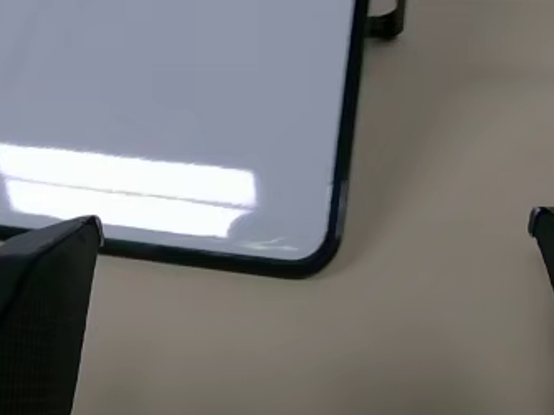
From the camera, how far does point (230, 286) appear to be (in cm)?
19.8

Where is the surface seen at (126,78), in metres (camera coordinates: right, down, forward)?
(-0.051, -0.043, 0.216)

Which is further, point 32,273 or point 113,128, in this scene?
point 113,128

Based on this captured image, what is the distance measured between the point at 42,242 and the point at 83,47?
0.502ft

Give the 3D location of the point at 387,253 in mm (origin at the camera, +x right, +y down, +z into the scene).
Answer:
(34, 14, 202)

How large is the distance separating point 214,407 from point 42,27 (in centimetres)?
14.4

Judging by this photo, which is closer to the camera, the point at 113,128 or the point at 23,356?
the point at 23,356

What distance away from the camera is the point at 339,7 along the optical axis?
212mm

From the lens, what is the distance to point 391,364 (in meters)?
0.180

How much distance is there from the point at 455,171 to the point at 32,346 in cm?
17.4

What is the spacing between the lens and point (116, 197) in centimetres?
20.7

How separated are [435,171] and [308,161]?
4.7 centimetres

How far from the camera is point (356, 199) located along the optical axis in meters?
0.214

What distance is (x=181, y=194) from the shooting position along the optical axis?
20.5 cm

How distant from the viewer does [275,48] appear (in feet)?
0.694

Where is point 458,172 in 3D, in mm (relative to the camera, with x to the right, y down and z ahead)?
(60, -12, 220)

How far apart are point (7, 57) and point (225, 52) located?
7.9 cm

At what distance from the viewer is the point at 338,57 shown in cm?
20.8

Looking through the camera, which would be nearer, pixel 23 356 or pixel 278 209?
pixel 23 356

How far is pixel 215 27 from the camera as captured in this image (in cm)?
21.6

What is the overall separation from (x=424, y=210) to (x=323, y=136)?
4.1cm
